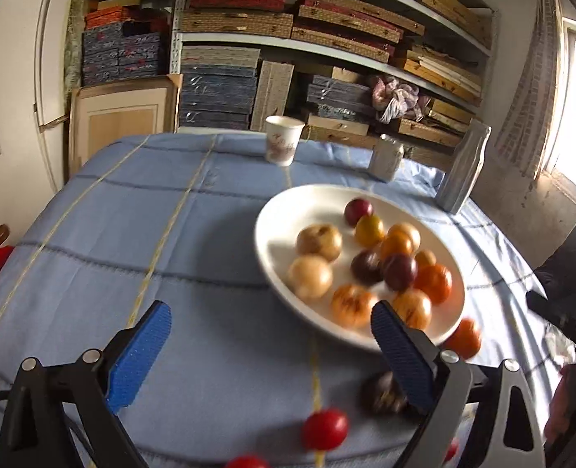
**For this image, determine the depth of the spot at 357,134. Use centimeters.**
131.3 centimeters

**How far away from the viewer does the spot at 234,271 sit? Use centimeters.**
25.0 centimeters

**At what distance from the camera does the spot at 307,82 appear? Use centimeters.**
117.0 centimeters

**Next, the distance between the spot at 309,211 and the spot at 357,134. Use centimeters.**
117.2 centimeters

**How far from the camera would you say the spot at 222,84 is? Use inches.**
42.9 inches

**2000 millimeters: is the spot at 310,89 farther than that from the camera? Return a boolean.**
False

